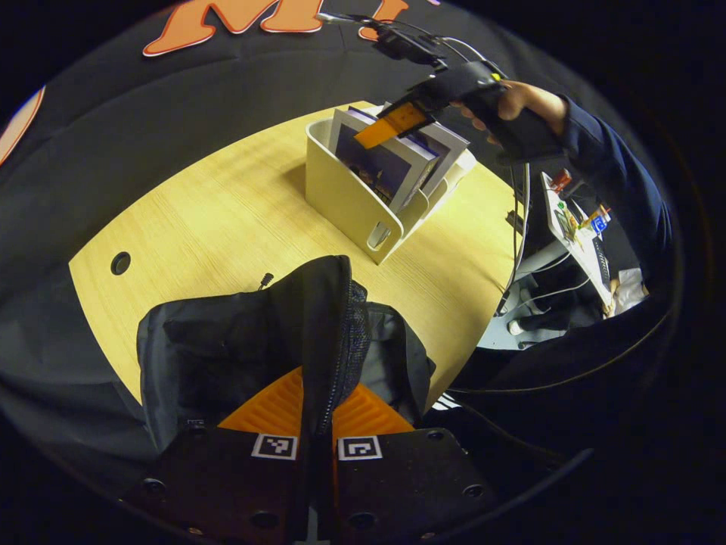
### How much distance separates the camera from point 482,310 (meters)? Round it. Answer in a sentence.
Relative to the camera, point 482,310 sits at a depth of 0.52 meters.

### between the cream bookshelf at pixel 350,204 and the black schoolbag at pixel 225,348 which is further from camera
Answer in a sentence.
As for the cream bookshelf at pixel 350,204 and the black schoolbag at pixel 225,348, the farther away is the cream bookshelf.

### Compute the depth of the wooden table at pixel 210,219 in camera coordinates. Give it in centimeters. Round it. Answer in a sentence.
Relative to the camera, the wooden table at pixel 210,219 sits at a depth of 42 centimeters.

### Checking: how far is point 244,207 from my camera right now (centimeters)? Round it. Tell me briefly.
Point 244,207 is at a depth of 45 centimeters.

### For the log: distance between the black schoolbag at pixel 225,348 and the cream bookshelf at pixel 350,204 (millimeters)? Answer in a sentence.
The segment joining the black schoolbag at pixel 225,348 and the cream bookshelf at pixel 350,204 has a length of 338 millimeters.

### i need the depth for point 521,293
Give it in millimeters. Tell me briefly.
The depth of point 521,293 is 1670 millimeters.

